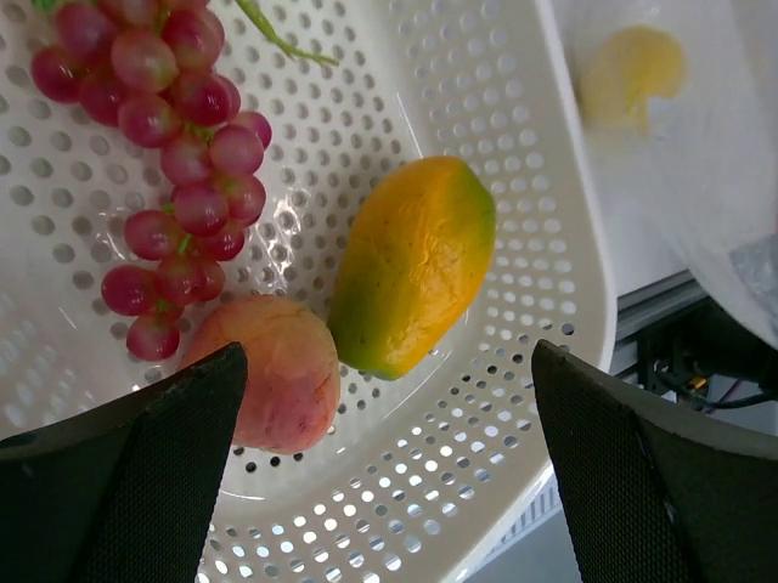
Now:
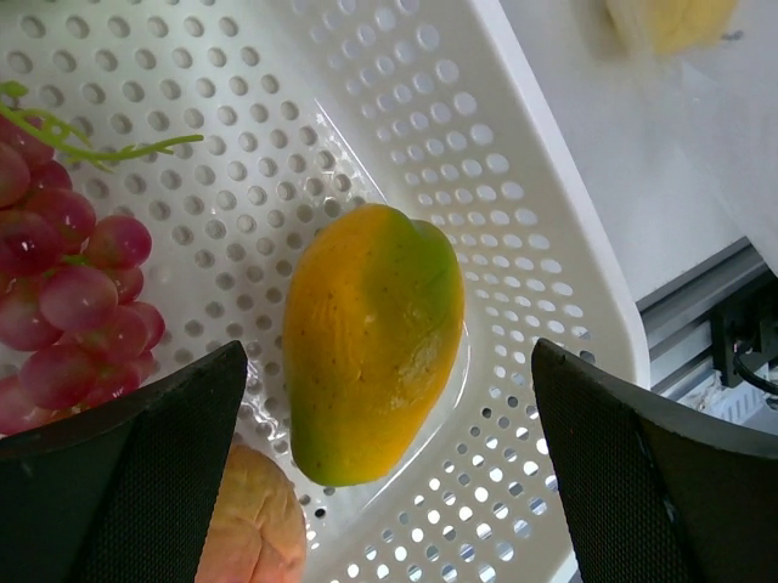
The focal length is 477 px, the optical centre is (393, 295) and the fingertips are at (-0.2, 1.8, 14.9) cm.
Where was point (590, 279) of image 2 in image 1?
[589, 262]
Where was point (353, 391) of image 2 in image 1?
[417, 273]
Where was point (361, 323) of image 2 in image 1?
[438, 221]
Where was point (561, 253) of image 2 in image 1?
[569, 236]
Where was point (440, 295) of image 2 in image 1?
[486, 225]
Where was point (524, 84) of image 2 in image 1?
[561, 78]
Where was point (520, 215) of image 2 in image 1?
[542, 201]
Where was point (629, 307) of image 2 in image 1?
[612, 295]
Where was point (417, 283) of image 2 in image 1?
[477, 210]
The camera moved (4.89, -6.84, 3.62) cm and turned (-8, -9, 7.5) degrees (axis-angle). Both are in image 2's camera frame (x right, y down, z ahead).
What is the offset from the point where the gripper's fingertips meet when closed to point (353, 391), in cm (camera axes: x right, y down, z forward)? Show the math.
Match in image 1: (417, 273)
Lens distortion: small
With the camera's turn undone = (417, 273) rotated by (8, 9, -7.5) degrees = (487, 196)
Disparity in y = 196 - 391 = -195 px
Pixels from centre = 196 - 295 = -99 px
Depth = (focal length * move down - pixels from centre * move ahead) / disparity = (477 * (-6.84) - (-99) * 3.62) / (-195) = (-3262.68 - (-358.38)) / (-195) = -2904.3 / (-195) = 14.9 cm
Right of the camera = (x - centre x) * depth / focal length = (353 - 393) * 14.9 / 477 = -1.2 cm
Down from the camera = (y - centre y) * depth / focal length = (391 - 295) * 14.9 / 477 = 3.0 cm
From the fingertips = (right, down, depth) - fingertips = (-1.2, 3.0, 14.9) - (-0.2, 1.8, 14.9) = (-1.0, 1.2, 0.0) cm
Would the fingertips close on that exact spot? yes
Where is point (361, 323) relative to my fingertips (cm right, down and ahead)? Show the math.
Match in image 1: (438, 221)
Lens distortion: small
With the camera's turn undone = (438, 221) rotated by (8, 9, -7.5) degrees = (503, 137)
Disparity in y = 137 - 323 = -186 px
Pixels from centre = 137 - 295 = -158 px
Depth = (focal length * move down - pixels from centre * move ahead) / disparity = (477 * (-6.84) - (-158) * 3.62) / (-186) = (-3262.68 - (-571.96)) / (-186) = -2690.72 / (-186) = 14.5 cm
Right of the camera = (x - centre x) * depth / focal length = (361 - 393) * 14.5 / 477 = -1.0 cm
Down from the camera = (y - centre y) * depth / focal length = (323 - 295) * 14.5 / 477 = 0.9 cm
From the fingertips = (right, down, depth) - fingertips = (-1.0, 0.9, 14.5) - (-0.2, 1.8, 14.9) = (-0.8, -0.9, -0.4) cm
Would the fingertips close on that exact spot? yes
